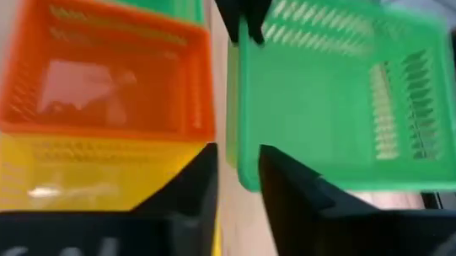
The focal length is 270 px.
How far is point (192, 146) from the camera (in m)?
0.227
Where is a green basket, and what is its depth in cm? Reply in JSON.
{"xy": [341, 92], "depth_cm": 23.8}
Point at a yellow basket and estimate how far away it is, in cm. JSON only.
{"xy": [55, 173], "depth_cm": 22.1}
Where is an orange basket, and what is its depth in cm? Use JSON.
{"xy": [108, 76], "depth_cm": 26.8}
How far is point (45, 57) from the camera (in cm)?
24.2
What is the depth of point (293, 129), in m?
0.214
